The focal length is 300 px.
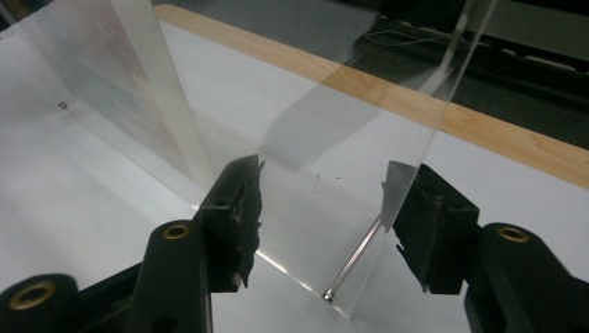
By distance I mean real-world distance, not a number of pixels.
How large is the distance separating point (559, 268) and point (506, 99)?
175.3 cm

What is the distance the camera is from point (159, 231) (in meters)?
0.07

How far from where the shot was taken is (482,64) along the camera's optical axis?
5.418 feet

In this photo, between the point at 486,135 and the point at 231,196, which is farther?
the point at 486,135

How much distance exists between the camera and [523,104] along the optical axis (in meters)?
1.44

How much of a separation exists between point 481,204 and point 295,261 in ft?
0.52

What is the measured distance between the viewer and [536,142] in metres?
0.32

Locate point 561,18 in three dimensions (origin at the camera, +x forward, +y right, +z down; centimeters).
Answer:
(127.2, 113.3, -62.4)

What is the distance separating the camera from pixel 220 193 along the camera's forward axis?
0.263ft

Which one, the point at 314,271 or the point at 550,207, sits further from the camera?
the point at 550,207

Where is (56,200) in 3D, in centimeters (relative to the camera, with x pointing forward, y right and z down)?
(23.5, -18.7, 2.7)

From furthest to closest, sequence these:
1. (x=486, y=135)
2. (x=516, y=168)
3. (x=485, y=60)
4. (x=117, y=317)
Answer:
(x=485, y=60)
(x=486, y=135)
(x=516, y=168)
(x=117, y=317)

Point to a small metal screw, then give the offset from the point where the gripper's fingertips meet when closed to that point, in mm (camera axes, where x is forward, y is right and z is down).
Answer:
(328, 296), offset (76, 13, 75)

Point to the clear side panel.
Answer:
[361,172]

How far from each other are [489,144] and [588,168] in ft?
0.29

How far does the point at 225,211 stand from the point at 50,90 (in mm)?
382

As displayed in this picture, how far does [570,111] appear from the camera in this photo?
1.40m

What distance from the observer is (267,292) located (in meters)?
0.19

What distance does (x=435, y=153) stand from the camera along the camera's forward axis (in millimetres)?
279
